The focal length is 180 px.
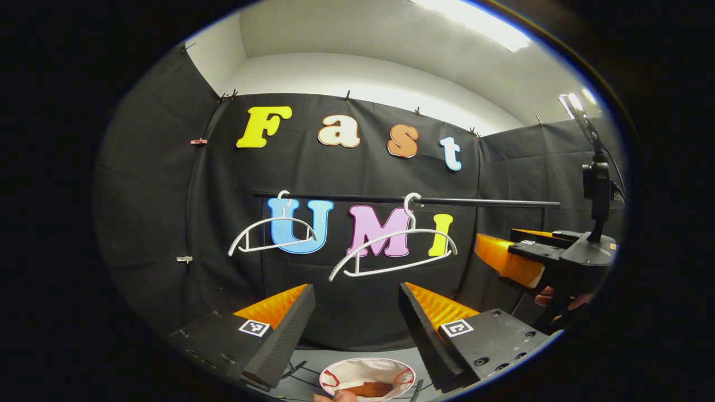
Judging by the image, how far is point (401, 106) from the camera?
1.164m

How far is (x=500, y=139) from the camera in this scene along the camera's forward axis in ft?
3.214

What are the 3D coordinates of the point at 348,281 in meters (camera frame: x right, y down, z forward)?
(-0.039, 0.458, 0.848)

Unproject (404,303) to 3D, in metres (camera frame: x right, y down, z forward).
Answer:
(0.041, 0.095, 0.125)

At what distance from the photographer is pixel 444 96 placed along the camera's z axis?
1306 mm

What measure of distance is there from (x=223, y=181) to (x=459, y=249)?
60.72 inches

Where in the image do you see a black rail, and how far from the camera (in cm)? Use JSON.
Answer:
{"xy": [480, 202], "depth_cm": 34.5}

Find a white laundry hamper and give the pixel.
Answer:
(335, 371)

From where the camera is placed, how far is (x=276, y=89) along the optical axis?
37.99 inches

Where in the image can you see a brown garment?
(373, 389)

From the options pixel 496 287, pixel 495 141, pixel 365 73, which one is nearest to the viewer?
pixel 496 287

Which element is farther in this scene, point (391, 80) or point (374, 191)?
point (391, 80)

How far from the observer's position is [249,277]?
0.774m

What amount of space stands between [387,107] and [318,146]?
0.634 meters

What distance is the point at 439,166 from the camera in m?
1.100

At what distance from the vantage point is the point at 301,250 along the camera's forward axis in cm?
80.4

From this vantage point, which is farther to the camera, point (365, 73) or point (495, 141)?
point (365, 73)

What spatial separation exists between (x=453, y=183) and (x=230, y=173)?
4.591 feet

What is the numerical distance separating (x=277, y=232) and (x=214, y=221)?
39.6 cm

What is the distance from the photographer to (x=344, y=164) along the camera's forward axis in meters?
0.955
